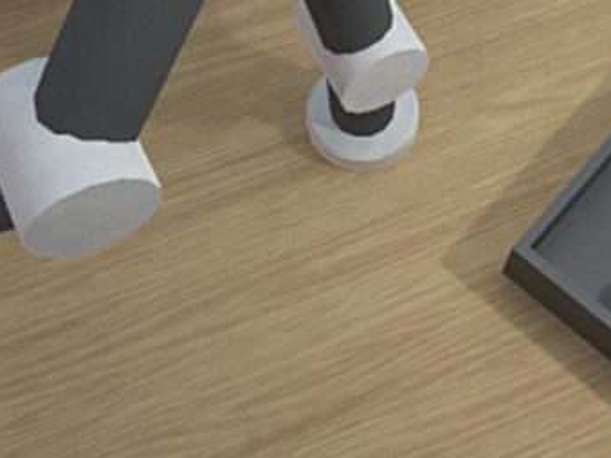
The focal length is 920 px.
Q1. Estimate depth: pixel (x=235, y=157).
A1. Roughly 973 mm.

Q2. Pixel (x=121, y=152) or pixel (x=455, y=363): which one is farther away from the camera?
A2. Pixel (x=455, y=363) is further away.

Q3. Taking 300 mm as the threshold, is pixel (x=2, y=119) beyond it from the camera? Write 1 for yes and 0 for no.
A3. 1

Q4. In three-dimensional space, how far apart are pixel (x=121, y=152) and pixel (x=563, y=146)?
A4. 540 mm

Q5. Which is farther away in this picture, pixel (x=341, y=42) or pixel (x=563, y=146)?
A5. Pixel (x=563, y=146) is further away.

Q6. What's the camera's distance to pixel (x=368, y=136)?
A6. Pixel (x=368, y=136) sits about 931 mm away.

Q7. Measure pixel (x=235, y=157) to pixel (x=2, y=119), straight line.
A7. Best guess: 412 mm.

